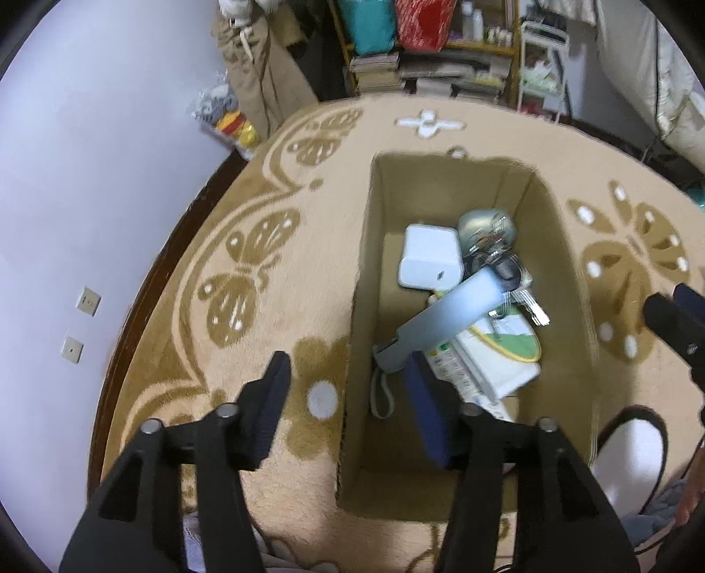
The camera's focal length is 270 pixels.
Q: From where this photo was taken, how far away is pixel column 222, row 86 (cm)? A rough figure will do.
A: 85
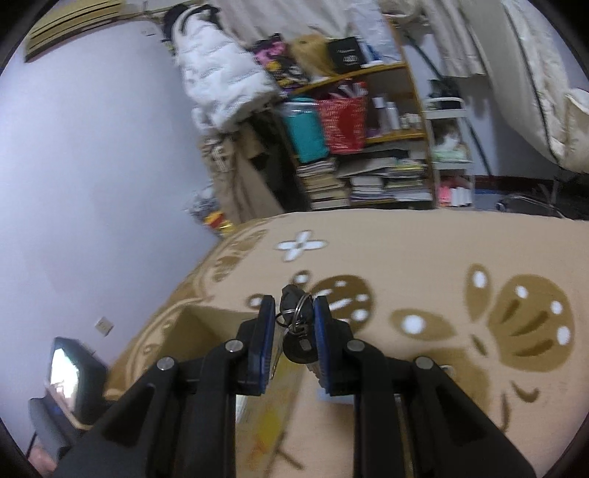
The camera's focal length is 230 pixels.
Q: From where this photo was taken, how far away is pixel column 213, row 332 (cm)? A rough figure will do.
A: 31
